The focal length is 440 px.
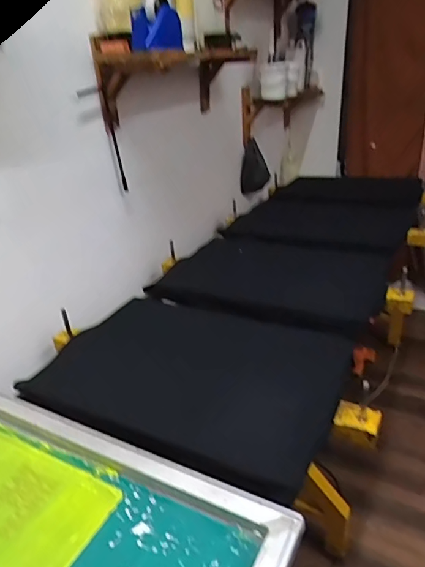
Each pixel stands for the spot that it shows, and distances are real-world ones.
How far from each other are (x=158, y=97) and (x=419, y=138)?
1.25 m

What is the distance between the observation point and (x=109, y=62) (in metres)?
1.14

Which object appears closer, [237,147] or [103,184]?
[103,184]

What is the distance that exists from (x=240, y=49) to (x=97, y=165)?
64.1 cm

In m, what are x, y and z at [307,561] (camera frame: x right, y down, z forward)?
(0.288, 0.846, 1.329)

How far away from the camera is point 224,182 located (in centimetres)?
183.0

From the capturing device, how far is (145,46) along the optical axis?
1.07 metres

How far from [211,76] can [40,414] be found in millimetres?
1340

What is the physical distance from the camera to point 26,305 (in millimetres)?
1151

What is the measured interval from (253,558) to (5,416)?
52.6cm

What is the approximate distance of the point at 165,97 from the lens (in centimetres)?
154.3

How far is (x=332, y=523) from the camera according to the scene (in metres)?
1.32

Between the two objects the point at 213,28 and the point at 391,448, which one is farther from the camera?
the point at 391,448

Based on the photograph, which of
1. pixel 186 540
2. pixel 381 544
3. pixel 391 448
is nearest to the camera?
pixel 186 540

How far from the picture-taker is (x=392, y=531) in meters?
1.46

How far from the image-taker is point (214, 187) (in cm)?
179.1

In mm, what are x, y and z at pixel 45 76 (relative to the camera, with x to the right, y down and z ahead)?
(-419, -519, 1092)

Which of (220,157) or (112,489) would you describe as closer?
(112,489)

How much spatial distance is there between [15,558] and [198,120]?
4.913 feet

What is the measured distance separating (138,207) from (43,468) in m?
0.87

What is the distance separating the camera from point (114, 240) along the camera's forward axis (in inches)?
52.89

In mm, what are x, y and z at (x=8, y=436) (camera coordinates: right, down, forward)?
(-370, 277, 791)

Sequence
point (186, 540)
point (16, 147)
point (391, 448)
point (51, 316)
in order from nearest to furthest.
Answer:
1. point (186, 540)
2. point (16, 147)
3. point (51, 316)
4. point (391, 448)
